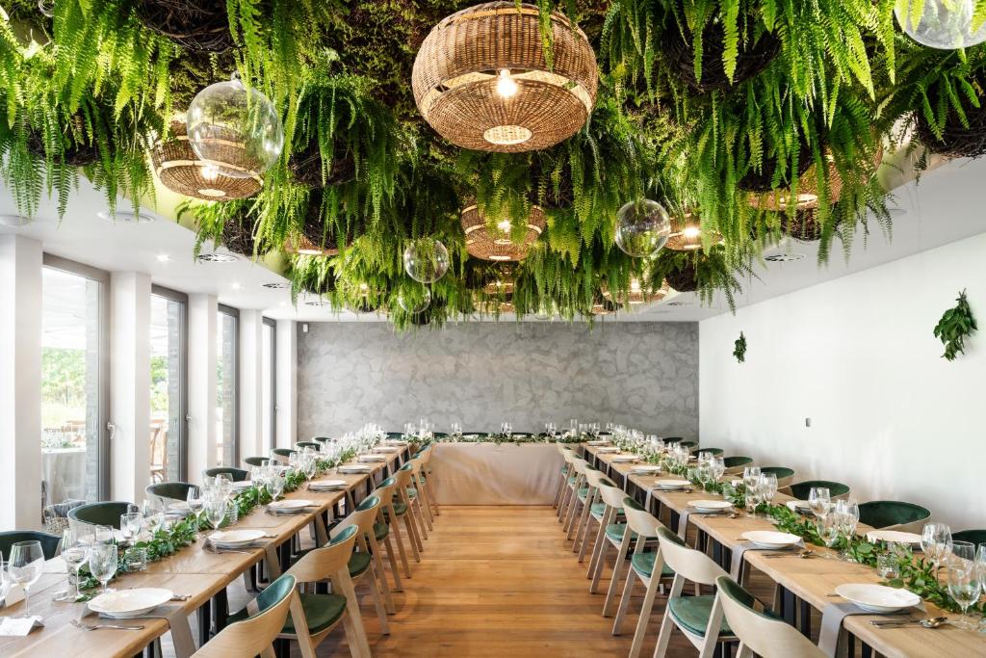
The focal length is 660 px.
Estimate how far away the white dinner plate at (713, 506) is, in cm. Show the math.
Opposite edges: (687, 505), (733, 505)
Real span ≈ 29.3 cm
Apparent span = 733 - 687 = 46 px
Distance from the camera = focal length * real span / apparent span = 660 * 29.3 / 46 = 420.4 cm
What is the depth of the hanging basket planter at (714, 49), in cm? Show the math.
Opposite edges: (661, 45), (780, 47)
Real span ≈ 34.1 cm
Apparent span = sqrt((780 - 661)^2 + (47 - 45)^2) = 119 px
Distance from the camera = focal length * real span / apparent span = 660 * 34.1 / 119 = 189.1 cm
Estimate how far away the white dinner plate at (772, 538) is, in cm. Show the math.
Opposite edges: (742, 538), (801, 538)
Real span ≈ 30.4 cm
Apparent span = 801 - 742 = 59 px
Distance from the camera = focal length * real span / apparent span = 660 * 30.4 / 59 = 340.1 cm
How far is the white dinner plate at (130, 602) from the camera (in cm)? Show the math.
Opposite edges: (86, 604), (174, 596)
Real span ≈ 32.6 cm
Apparent span = sqrt((174 - 86)^2 + (604 - 596)^2) = 88 px
Distance from the camera = focal length * real span / apparent span = 660 * 32.6 / 88 = 244.5 cm
